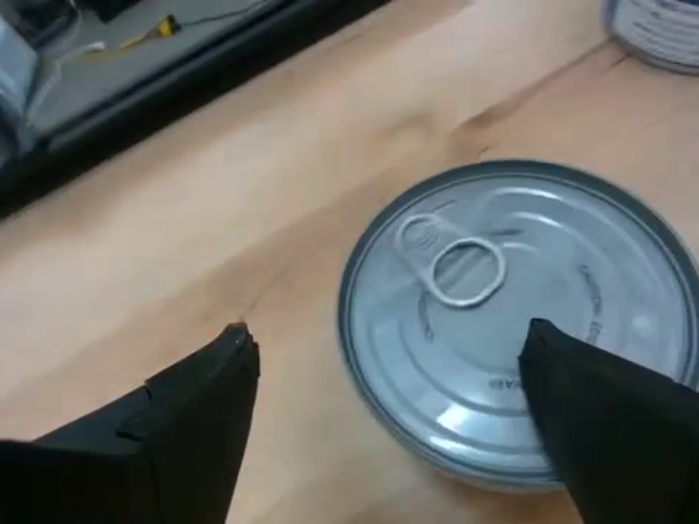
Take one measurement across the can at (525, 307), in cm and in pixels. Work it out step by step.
Actual span ~ 8.6 cm
Endpoints: (375, 414), (657, 215)
Apparent span = sqrt((657 - 375)**2 + (414 - 215)**2) = 345 px
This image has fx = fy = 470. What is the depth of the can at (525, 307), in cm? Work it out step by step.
Depth = focal length * actual span / apparent span = 470 * 8.6 / 345 = 11.7 cm
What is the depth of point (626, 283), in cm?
11.3
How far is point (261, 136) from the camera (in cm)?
21.9
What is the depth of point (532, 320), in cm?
10.7
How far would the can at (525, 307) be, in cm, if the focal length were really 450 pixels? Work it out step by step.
Depth = focal length * actual span / apparent span = 450 * 8.6 / 345 = 11.2 cm
